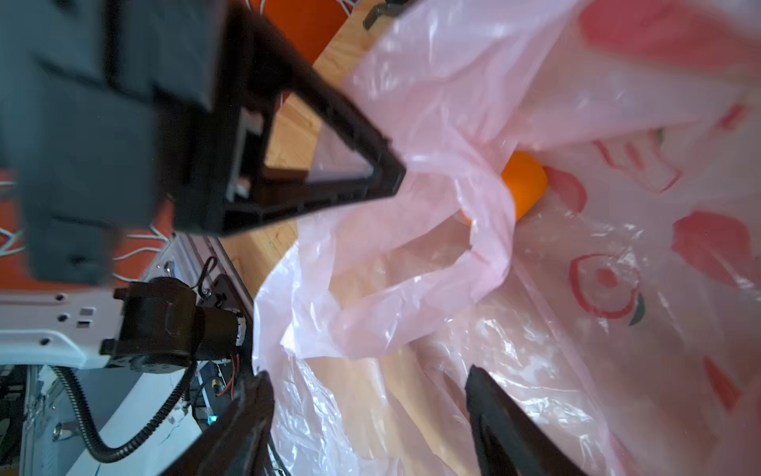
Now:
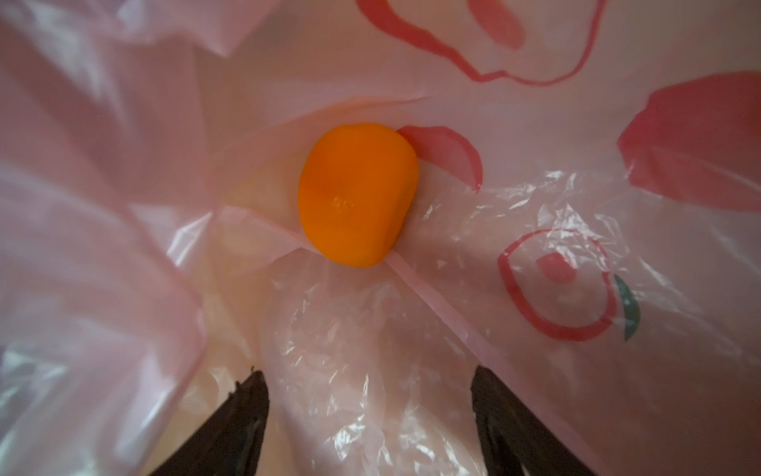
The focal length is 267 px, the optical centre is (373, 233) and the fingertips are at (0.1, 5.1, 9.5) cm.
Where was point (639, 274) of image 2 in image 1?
[653, 296]
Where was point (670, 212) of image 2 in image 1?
[684, 270]
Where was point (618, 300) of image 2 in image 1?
[635, 305]
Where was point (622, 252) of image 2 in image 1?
[649, 281]
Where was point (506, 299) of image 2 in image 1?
[567, 283]
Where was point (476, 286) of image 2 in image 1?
[547, 271]
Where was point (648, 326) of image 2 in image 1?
[645, 322]
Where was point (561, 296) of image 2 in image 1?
[602, 293]
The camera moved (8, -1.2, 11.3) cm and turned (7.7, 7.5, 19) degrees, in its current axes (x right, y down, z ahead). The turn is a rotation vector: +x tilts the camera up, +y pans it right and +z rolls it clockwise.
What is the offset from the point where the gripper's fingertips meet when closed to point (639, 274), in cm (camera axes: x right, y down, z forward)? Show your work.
Same point in image 1: (653, 296)
Lens distortion: small
With the camera's turn undone = (653, 296) rotated by (-7.7, -7.5, -19) degrees = (602, 243)
Shift in x = 602 − 639 = -37 px
Pixels from centre = 602 − 373 = 229 px
Depth = (focal length × move right − pixels from centre × move ahead) ÷ shift = (267 × 8 − 229 × 11.3) ÷ (-37) = (2136 − 2587.7) ÷ (-37) = -451.7 ÷ (-37) = 12.2 cm
Right of the camera ≈ 12.3 cm
Down from the camera ≈ 1.8 cm
From the fingertips = (right, down, depth) − fingertips = (12.3, 1.8, 12.2) − (0.1, 5.1, 9.5) = (12.2, -3.3, 2.7) cm
Is that point where the fingertips would close? no
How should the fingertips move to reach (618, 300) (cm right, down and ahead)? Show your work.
Same point in image 1: (635, 305)
Lens distortion: small, but non-square pixels can throw off triangulation
Depth by eye ≈ 12.0 cm
Right of the camera ≈ 11.1 cm
Down from the camera ≈ 2.8 cm
From the fingertips = (right, down, depth) − fingertips = (11.1, 2.8, 12.0) − (0.1, 5.1, 9.5) = (11.0, -2.3, 2.5) cm
Is that point where the fingertips would close? no
